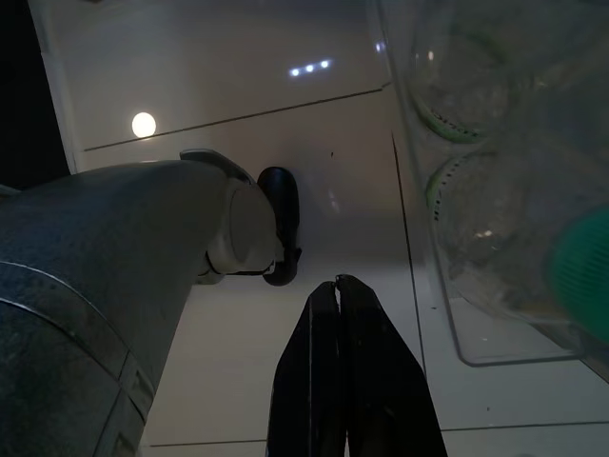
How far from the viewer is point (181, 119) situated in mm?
648

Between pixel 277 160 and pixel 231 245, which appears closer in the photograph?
pixel 231 245

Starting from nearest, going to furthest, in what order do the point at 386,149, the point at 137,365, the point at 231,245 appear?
the point at 137,365, the point at 231,245, the point at 386,149

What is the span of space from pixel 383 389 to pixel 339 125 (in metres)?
0.575

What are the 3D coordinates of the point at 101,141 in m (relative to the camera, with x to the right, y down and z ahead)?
(-0.357, -0.147, 0.671)

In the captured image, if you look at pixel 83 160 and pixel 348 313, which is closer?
pixel 348 313

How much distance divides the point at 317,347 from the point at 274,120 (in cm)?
58.5

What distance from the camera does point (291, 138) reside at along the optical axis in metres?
0.626

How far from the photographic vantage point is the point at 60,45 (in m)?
0.678

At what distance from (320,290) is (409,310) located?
58.4cm

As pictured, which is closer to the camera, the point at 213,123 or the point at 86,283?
the point at 86,283

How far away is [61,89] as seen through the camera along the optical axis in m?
0.678

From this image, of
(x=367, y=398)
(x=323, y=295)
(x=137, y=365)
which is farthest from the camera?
(x=137, y=365)

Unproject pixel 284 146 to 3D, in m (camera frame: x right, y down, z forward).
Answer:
(-0.031, -0.130, 0.631)

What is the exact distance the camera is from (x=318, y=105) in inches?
23.84

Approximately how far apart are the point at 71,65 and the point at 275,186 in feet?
1.436

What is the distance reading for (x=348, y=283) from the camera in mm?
95

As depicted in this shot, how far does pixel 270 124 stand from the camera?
0.627 metres

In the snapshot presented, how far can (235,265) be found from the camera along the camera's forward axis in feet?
0.988

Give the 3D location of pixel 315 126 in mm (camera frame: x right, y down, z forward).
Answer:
(20, -159, 614)

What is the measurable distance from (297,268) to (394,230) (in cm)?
17.7

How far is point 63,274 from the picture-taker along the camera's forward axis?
0.381 ft

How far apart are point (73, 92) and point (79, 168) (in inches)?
5.28
